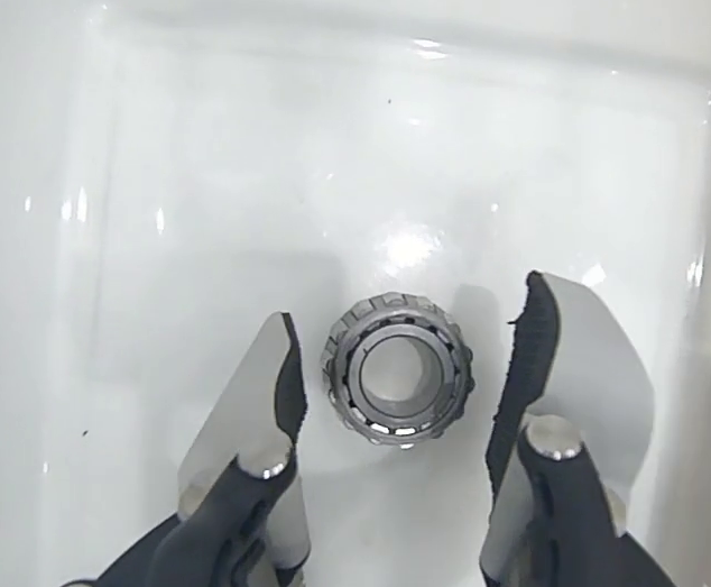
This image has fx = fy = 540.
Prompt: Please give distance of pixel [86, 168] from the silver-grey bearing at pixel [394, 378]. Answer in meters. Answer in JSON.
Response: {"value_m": 0.094}

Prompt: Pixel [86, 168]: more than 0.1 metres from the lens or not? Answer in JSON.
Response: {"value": true}

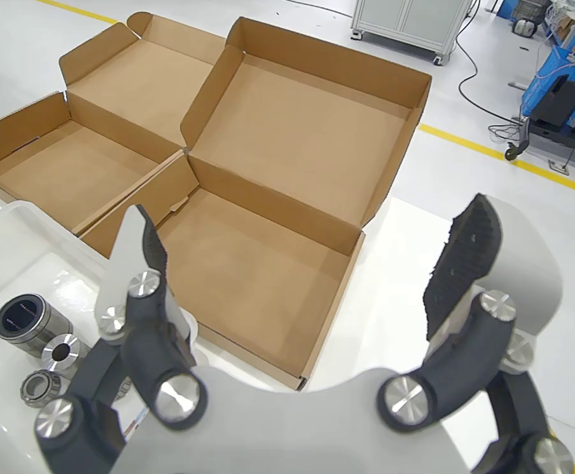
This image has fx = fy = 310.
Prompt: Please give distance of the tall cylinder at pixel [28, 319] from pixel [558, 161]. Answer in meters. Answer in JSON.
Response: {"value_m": 2.418}

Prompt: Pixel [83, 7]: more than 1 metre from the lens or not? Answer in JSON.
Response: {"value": true}

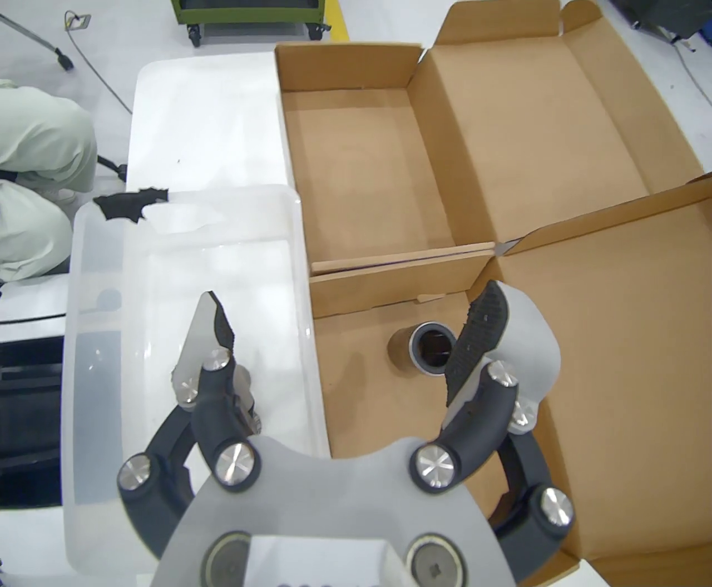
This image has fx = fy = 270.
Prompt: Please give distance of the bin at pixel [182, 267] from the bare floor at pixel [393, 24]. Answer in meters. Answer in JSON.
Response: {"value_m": 1.773}

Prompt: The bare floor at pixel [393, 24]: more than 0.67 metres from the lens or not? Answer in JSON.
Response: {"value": true}

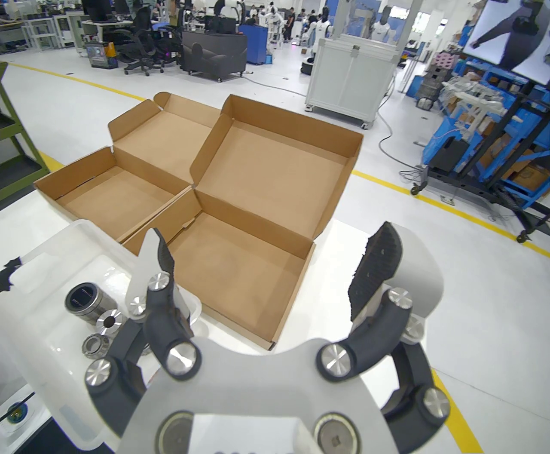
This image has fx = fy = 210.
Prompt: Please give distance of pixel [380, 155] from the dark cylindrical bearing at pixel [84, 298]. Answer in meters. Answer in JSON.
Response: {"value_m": 2.454}

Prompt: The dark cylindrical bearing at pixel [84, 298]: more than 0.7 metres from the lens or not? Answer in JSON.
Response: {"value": false}

